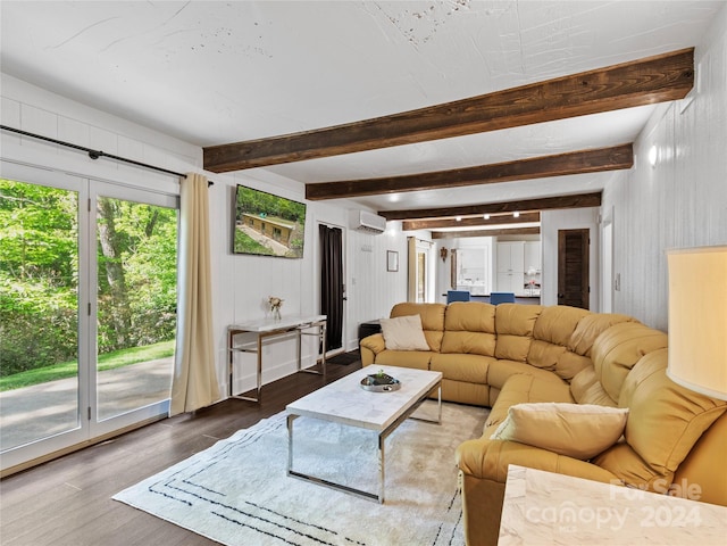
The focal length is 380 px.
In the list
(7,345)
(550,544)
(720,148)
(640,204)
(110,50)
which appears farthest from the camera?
(640,204)

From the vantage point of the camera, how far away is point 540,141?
339cm

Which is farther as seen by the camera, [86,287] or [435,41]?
[86,287]

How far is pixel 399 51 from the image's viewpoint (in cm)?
199

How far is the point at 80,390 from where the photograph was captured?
276 centimetres

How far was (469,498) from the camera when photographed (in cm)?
153

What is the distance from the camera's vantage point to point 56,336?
2.63 metres

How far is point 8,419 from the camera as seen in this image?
2.41 meters

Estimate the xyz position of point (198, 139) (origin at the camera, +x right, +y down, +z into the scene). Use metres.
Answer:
(-1.47, -1.19, 3.38)

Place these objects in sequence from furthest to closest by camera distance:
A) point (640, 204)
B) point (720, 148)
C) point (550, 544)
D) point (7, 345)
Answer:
point (640, 204)
point (7, 345)
point (720, 148)
point (550, 544)

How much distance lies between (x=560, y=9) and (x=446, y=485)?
2.50m

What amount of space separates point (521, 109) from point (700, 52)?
0.85 m

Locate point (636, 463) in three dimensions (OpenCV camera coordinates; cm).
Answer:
(96, 67, 134)

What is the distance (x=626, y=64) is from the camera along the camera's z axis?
6.94 ft

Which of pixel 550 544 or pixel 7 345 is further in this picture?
pixel 7 345

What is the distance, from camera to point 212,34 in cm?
186

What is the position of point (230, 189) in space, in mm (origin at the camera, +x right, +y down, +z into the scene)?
(-1402, -877, 3992)

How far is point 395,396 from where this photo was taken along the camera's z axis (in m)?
2.54

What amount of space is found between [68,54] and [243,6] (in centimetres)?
113

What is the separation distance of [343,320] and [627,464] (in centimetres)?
486

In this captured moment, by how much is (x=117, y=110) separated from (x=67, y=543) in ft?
8.75

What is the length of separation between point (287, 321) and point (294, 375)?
0.89 metres

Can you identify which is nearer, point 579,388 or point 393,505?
point 393,505
